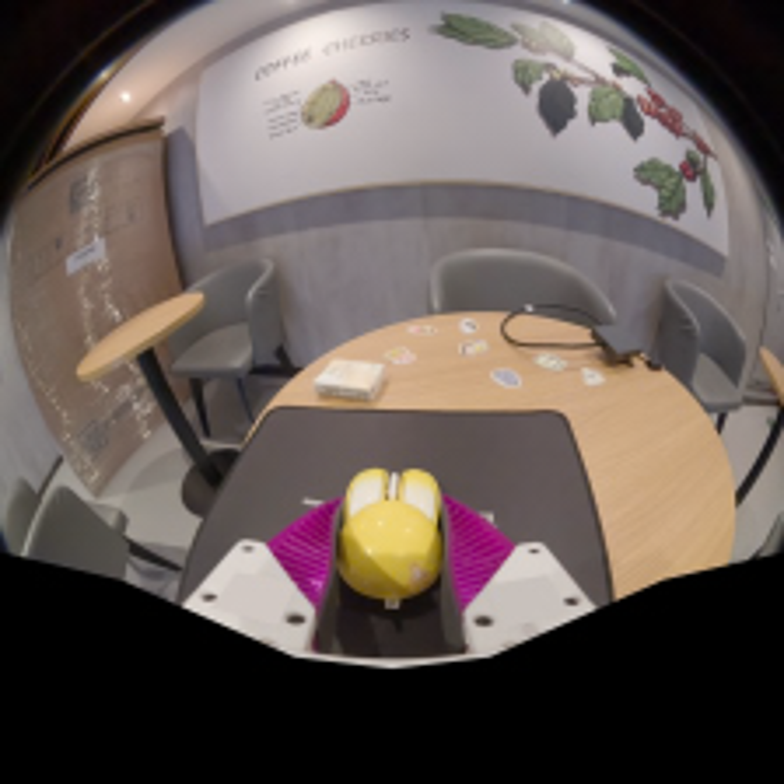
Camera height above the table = 195 mm
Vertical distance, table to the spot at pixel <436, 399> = 0 mm
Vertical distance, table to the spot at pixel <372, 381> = 15 mm
